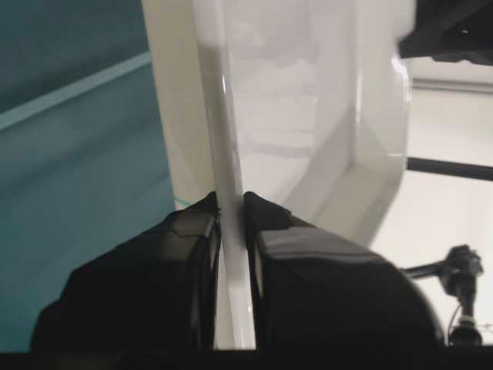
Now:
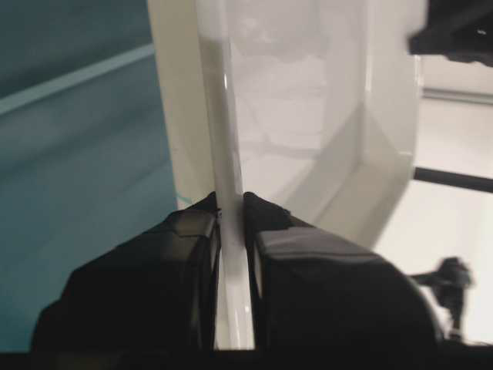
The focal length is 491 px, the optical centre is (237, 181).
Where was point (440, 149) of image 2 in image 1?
[438, 139]
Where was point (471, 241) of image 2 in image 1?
[473, 230]
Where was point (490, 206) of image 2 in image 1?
[490, 195]
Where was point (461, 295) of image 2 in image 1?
[474, 283]
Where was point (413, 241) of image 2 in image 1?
[415, 233]
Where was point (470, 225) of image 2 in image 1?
[471, 214]
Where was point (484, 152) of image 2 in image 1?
[483, 140]
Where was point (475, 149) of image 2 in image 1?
[474, 138]
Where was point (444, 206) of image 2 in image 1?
[445, 197]
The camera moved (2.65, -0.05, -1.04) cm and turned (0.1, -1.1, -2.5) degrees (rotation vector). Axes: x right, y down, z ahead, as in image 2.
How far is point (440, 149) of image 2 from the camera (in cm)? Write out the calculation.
Same point in image 1: (438, 139)
Lens distortion: small
Corrected for the turn = (438, 139) rotated by (-0.1, 1.1, 2.5) degrees = (451, 149)
Shift in x = 451 - 440 = 11 px
Pixels from centre = 451 - 237 = 214 px
Depth = (focal length × move right - pixels from centre × move ahead) / shift = (491 × 2.65 - 214 × (-1.04)) / 11 = (1301.15 - (-222.56)) / 11 = 1523.71 / 11 = 138.5 cm
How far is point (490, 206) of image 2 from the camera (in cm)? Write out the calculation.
Same point in image 1: (490, 195)
Lens distortion: small
Corrected for the turn = (490, 195) rotated by (-0.1, 1.1, 2.5) degrees = (501, 207)
Shift in x = 501 - 490 = 11 px
Pixels from centre = 501 - 237 = 264 px
Depth = (focal length × move right - pixels from centre × move ahead) / shift = (491 × 2.65 - 264 × (-1.04)) / 11 = (1301.15 - (-274.56)) / 11 = 1575.71 / 11 = 143.2 cm
